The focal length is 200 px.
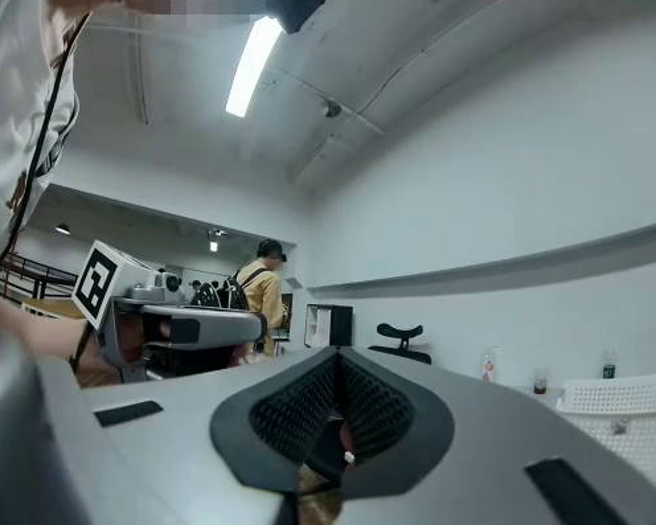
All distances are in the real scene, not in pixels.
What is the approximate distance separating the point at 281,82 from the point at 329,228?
1765mm

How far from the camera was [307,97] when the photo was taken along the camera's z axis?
5.707ft

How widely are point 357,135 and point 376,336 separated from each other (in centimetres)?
218.4

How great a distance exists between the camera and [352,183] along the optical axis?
90.65 inches

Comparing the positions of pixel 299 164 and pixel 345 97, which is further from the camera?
pixel 299 164

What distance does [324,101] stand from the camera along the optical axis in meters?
1.49

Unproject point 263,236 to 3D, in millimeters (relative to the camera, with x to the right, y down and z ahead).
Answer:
(-922, -375, 2797)

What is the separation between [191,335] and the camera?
0.14 m

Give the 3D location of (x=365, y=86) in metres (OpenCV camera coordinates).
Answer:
(0.343, -1.713, 1.530)

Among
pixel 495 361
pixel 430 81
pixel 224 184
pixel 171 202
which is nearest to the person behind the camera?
pixel 495 361

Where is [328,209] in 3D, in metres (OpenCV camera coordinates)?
(0.005, -0.735, 2.715)

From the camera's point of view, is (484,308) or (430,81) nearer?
(484,308)

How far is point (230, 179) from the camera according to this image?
2.62 m

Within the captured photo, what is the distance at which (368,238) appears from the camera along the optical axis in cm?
189.9

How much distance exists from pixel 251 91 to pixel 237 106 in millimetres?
228

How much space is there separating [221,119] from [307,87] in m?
1.36

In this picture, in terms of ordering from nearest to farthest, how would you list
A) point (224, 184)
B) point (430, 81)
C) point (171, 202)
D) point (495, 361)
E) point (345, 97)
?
1. point (495, 361)
2. point (430, 81)
3. point (345, 97)
4. point (171, 202)
5. point (224, 184)

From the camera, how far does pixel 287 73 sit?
4.634 ft

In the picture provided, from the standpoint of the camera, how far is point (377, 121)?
1.81 meters

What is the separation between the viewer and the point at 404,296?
159.8cm

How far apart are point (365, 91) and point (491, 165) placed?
1429mm

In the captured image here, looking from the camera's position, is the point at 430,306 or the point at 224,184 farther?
the point at 224,184

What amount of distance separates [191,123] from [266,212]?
5.550 feet
